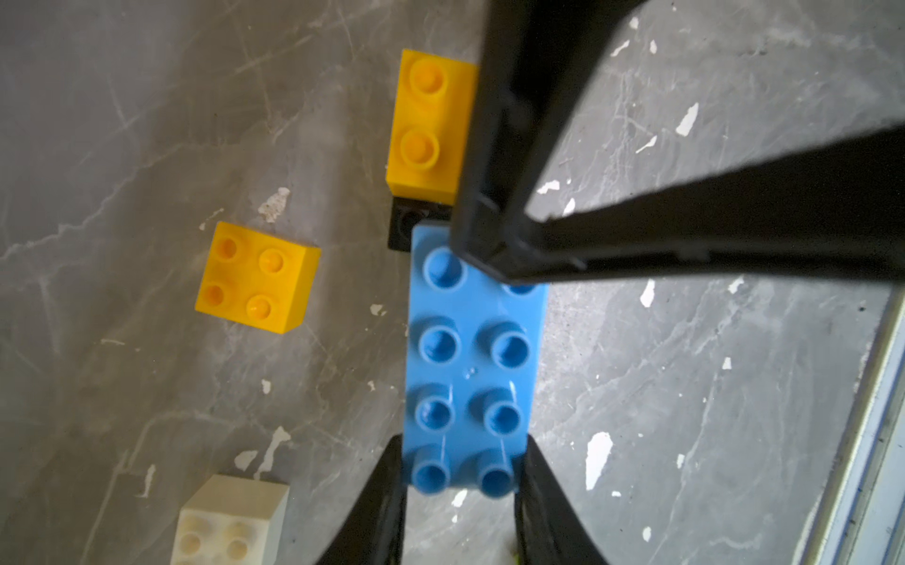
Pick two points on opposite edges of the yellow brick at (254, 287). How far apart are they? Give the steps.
True span ≈ 3.1 cm
Opposite edges: (245, 324), (269, 236)
Apparent span = √((269 − 245)² + (324 − 236)²) = 91 px
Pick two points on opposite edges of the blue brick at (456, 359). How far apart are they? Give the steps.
True span ≈ 3.1 cm
Opposite edges: (407, 357), (537, 363)
Apparent span = √((537 − 407)² + (363 − 357)²) = 130 px
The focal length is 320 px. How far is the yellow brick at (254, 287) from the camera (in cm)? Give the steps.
Depth = focal length × true span ÷ apparent span = 320 × 3.1 ÷ 91 = 10.9 cm
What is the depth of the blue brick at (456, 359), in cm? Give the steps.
Depth = focal length × true span ÷ apparent span = 320 × 3.1 ÷ 130 = 7.6 cm
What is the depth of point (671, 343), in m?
0.152
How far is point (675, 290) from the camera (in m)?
0.151
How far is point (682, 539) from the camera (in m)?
0.157
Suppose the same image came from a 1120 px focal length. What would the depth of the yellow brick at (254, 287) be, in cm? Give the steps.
Depth = focal length × true span ÷ apparent span = 1120 × 3.1 ÷ 91 = 38.2 cm
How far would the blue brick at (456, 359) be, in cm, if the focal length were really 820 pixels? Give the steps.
Depth = focal length × true span ÷ apparent span = 820 × 3.1 ÷ 130 = 19.6 cm
